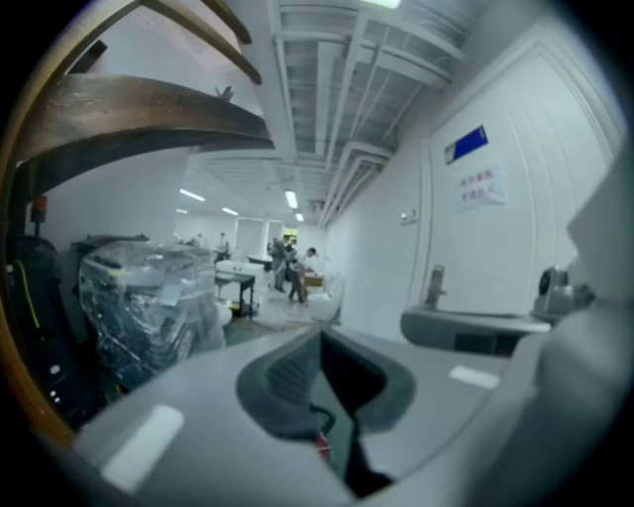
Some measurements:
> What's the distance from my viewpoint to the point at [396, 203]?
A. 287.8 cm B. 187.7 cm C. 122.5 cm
C. 122.5 cm
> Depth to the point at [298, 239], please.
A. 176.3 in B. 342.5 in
A. 176.3 in
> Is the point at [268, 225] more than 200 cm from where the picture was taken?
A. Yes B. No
A. Yes
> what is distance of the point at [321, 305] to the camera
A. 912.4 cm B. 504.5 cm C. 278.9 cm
C. 278.9 cm
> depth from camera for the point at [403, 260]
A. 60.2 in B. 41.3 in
B. 41.3 in
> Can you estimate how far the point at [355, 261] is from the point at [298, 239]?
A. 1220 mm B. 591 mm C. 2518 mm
C. 2518 mm
